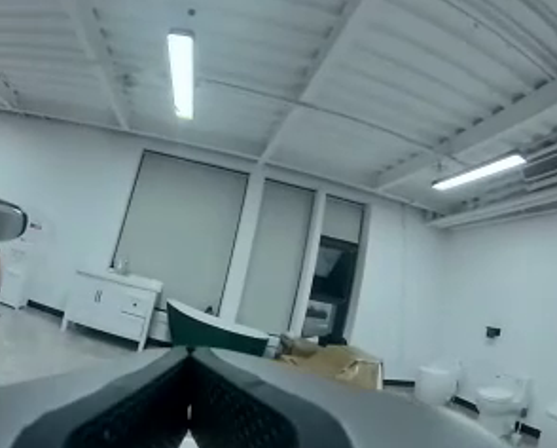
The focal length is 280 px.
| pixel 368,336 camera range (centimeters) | 406 |
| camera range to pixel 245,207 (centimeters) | 383 |
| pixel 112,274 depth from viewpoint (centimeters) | 285 |
